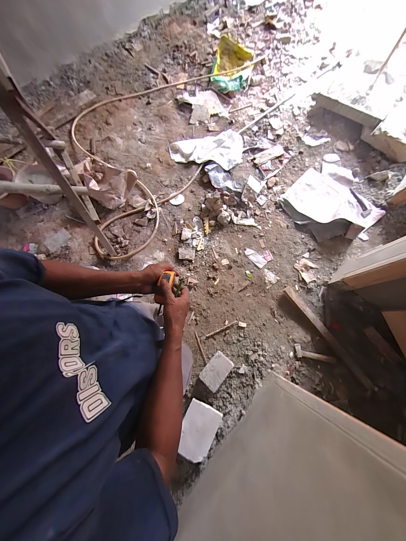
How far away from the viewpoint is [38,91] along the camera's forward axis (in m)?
1.424

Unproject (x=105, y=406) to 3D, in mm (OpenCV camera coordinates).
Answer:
(-119, 166, 238)

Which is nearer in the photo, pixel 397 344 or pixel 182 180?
pixel 397 344

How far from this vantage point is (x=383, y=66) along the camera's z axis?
1704mm

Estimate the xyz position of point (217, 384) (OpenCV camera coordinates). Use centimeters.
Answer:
(8.8, 69.0, 117.8)

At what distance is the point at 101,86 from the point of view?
5.094ft

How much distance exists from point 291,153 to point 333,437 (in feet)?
6.866

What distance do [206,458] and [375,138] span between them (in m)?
2.726

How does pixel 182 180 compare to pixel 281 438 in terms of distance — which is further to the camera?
pixel 182 180

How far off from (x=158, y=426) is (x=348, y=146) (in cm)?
251.0

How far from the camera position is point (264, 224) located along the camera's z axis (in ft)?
5.406

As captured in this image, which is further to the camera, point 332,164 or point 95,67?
point 332,164

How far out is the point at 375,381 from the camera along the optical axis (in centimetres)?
134.4

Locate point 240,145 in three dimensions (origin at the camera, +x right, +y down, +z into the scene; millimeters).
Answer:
(350, -1175, 1827)

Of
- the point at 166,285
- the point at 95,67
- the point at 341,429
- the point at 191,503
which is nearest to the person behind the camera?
the point at 166,285

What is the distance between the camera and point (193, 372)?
1.264 meters

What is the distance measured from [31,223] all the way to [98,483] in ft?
5.507

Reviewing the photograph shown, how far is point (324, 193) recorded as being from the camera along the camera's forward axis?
169.1cm

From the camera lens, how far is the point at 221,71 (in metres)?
1.924

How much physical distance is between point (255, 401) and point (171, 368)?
0.957m

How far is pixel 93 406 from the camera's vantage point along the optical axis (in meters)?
0.227

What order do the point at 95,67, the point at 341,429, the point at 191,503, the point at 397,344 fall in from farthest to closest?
the point at 95,67 → the point at 397,344 → the point at 191,503 → the point at 341,429

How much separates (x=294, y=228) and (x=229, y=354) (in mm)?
1145
